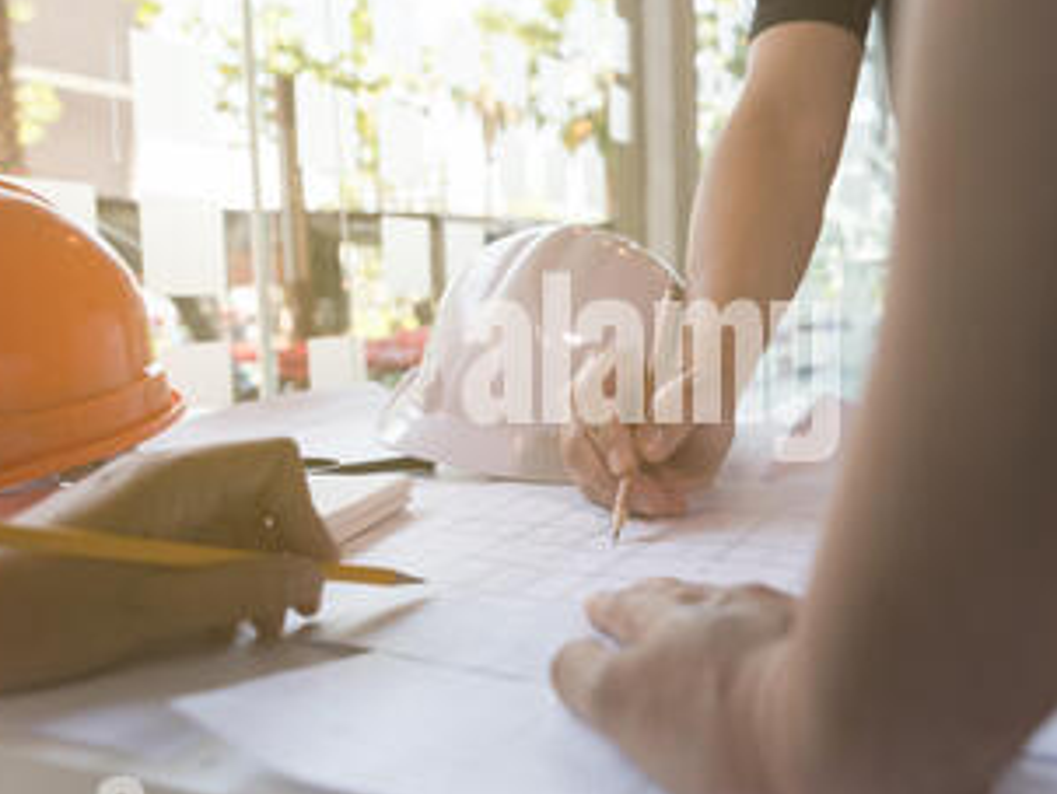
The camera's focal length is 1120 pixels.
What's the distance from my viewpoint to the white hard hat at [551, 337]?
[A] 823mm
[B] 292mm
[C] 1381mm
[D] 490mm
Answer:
[A] 823mm
